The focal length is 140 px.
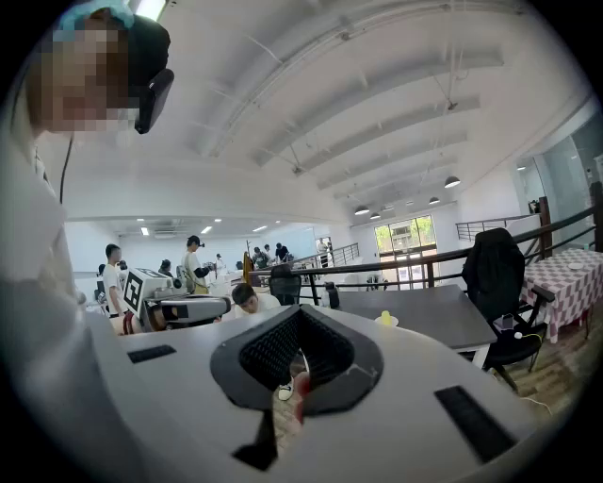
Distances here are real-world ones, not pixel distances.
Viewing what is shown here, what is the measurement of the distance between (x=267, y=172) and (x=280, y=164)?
0.420 metres

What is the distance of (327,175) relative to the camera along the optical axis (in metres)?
4.315

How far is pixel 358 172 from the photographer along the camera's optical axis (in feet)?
13.146

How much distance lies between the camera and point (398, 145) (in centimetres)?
298.9

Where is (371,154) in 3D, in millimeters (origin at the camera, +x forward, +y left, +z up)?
(3428, -1944, 2355)

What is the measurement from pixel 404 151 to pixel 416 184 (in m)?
1.990

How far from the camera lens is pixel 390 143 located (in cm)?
295.9

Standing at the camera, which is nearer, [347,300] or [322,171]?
[347,300]

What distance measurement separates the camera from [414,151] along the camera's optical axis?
3.012 metres

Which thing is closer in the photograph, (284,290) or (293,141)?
(284,290)

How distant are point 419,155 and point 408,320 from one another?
15.438 ft

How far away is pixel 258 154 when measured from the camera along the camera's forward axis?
9.267 feet

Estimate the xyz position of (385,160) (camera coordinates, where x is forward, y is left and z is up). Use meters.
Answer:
(3.560, -2.469, 2.290)

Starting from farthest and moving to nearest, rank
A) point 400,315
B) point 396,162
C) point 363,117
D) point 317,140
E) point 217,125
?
point 396,162
point 317,140
point 363,117
point 217,125
point 400,315

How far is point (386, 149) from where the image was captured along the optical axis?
3.197 metres

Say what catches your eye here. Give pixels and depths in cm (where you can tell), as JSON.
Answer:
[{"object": "black chair", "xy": [496, 269]}, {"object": "white plate", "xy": [387, 324]}, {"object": "grey table", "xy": [423, 315], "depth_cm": 66.1}]

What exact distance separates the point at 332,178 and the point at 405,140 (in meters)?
2.418

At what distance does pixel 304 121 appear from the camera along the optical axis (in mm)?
2233
